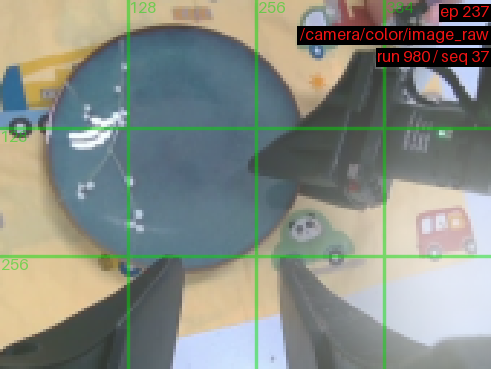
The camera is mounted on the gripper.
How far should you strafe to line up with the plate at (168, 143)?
left 6 cm
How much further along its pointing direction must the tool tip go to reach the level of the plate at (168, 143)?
about 22 cm
